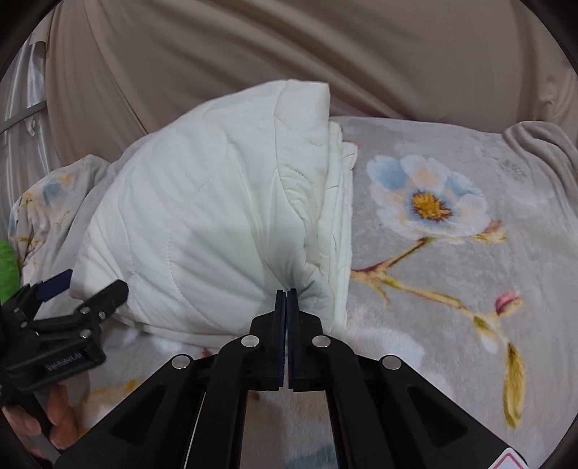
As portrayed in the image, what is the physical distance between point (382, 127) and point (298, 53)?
0.705 feet

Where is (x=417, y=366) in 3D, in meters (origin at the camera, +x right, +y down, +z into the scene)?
(0.081, 0.082, 0.111)

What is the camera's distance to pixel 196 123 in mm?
137

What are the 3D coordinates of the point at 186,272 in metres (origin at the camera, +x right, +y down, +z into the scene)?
(-0.064, 0.019, 0.121)

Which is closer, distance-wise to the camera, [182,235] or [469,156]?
[182,235]

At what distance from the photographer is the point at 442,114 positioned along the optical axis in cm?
35.7

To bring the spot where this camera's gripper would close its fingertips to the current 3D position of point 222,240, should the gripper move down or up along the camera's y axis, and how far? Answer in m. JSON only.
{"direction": "up", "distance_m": 0.037}

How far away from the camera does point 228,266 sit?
119mm

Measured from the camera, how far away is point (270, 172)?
120 mm

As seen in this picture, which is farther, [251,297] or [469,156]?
[469,156]

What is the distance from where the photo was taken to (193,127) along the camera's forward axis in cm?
13.6

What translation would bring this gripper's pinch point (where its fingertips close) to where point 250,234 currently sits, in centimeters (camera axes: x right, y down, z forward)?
(-2.4, -4.0, -1.1)

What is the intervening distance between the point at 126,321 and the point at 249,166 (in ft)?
0.55

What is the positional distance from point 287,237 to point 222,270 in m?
0.04

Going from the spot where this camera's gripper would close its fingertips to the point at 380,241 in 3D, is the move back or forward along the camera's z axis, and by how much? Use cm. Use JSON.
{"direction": "forward", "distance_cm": 6.9}

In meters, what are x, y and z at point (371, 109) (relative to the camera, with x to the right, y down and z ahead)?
(0.167, -0.280, 0.391)

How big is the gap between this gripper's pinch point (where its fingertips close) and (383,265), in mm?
92

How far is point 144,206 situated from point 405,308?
0.663 ft

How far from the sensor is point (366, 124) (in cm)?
35.5

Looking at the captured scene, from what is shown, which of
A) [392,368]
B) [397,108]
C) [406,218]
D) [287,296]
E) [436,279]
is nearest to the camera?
[392,368]

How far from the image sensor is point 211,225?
0.12 meters

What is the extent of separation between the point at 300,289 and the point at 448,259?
15.1 centimetres

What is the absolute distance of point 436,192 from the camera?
230 mm

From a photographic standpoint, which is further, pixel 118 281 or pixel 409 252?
pixel 409 252

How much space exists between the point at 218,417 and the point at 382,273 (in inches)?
6.38

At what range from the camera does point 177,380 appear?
2.05 inches

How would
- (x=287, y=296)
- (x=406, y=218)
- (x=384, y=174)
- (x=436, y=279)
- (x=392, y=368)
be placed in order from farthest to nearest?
(x=384, y=174) → (x=406, y=218) → (x=436, y=279) → (x=287, y=296) → (x=392, y=368)
